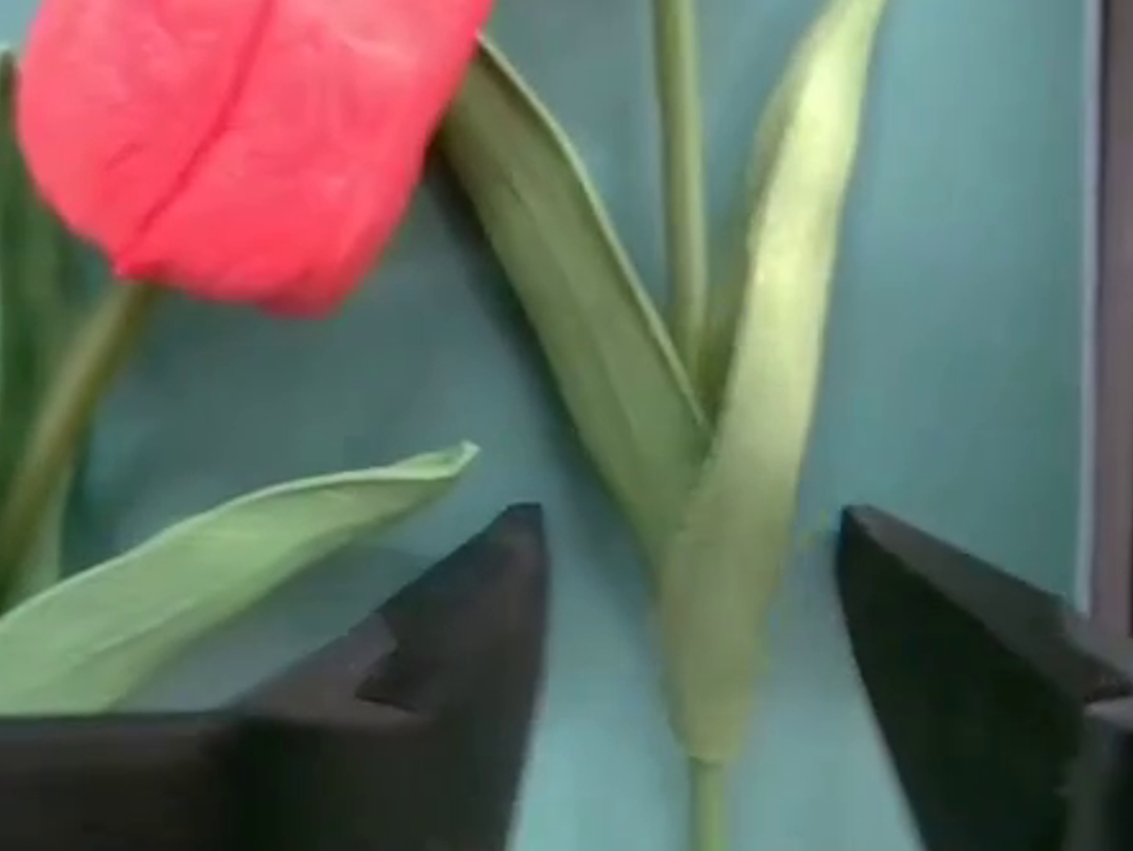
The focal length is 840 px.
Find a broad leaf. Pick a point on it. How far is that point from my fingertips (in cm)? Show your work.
Where the fingertips would meet: pixel (712, 539), depth ~ 10.9 cm
Broad leaf: pixel (611, 360), depth ~ 9.8 cm
Forward = object depth - fingertip depth = 9.8 - 10.9 = -1.1 cm
Right of the fingertips ~ -1.3 cm
Down from the fingertips ~ -2.3 cm
Straight-line distance = sqrt(forward**2 + right**2 + down**2) = sqrt((-1.1)**2 + (-1.3)**2 + (-2.3)**2) = 2.9 cm
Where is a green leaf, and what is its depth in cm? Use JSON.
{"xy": [60, 657], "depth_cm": 8.4}
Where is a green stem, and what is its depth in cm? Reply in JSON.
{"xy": [708, 790], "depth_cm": 12.0}
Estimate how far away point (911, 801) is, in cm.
8.6
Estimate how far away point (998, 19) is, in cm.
10.7
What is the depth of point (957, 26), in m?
0.11
